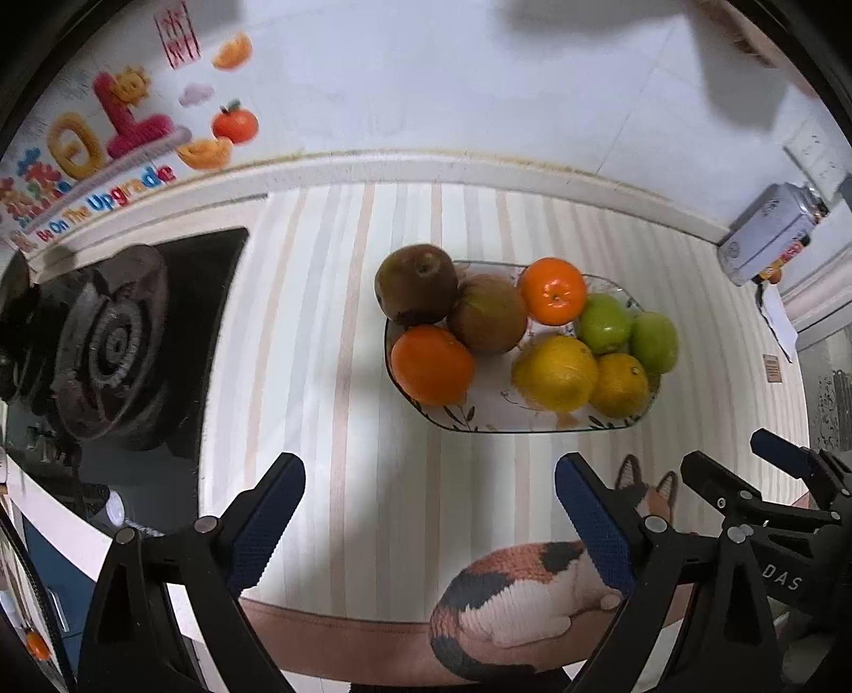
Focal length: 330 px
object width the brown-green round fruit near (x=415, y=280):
2.5 inches.
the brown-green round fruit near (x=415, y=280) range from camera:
9.1 inches.
